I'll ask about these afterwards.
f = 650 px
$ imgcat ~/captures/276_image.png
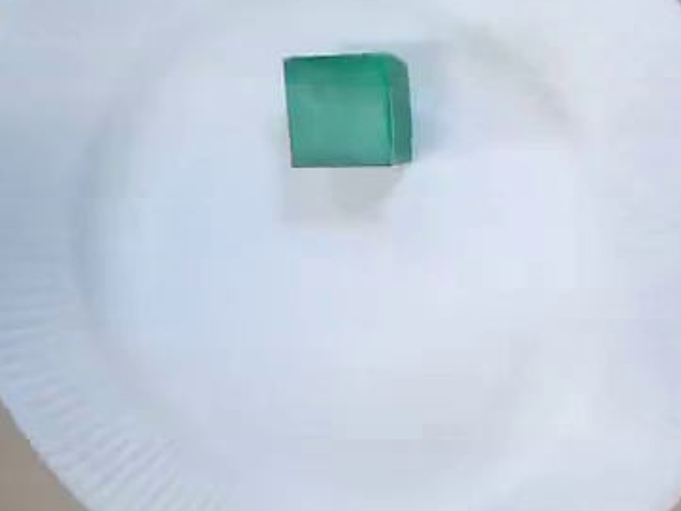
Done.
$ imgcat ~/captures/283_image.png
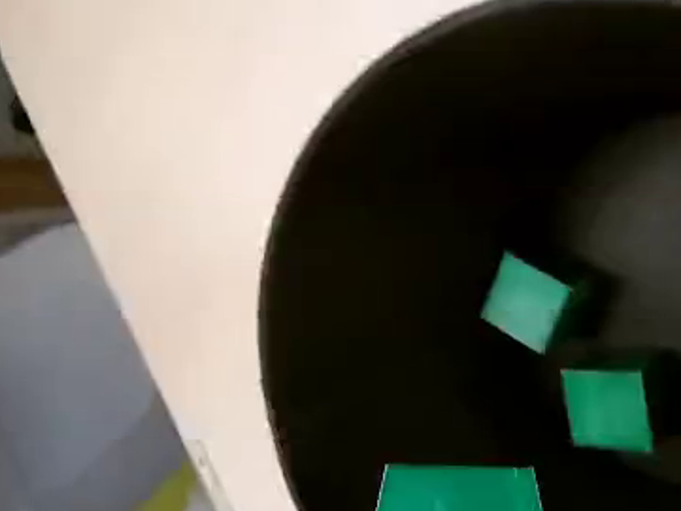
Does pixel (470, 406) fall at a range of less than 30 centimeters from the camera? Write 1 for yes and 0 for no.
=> 1
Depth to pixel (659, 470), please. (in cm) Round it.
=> Approximately 17 centimeters.
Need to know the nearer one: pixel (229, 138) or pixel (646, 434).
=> Pixel (646, 434) is the nearer one.
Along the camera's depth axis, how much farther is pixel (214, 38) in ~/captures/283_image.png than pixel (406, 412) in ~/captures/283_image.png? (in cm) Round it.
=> Around 7 centimeters deeper.
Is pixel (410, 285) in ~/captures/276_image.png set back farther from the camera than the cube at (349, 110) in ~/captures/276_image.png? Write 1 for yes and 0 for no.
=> 1
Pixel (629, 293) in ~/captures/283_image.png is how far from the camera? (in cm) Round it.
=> About 17 centimeters.
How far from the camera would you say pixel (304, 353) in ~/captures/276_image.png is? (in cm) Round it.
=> I'd estimate 17 centimeters.
